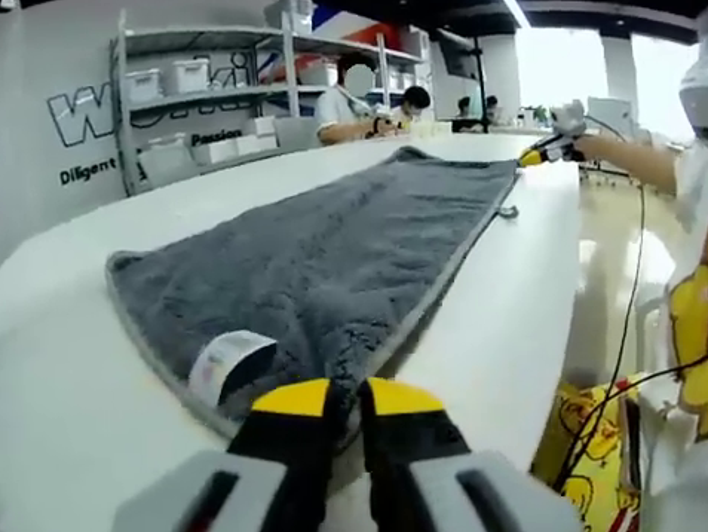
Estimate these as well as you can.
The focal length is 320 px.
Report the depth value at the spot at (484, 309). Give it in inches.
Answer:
7.8 in.
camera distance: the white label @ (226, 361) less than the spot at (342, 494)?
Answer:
No.
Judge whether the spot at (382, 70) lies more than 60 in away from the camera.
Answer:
Yes.
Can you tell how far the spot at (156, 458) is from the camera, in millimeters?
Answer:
110 mm.
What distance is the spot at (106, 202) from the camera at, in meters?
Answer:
1.839 m.
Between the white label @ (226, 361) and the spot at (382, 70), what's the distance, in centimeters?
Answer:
435.1 cm.
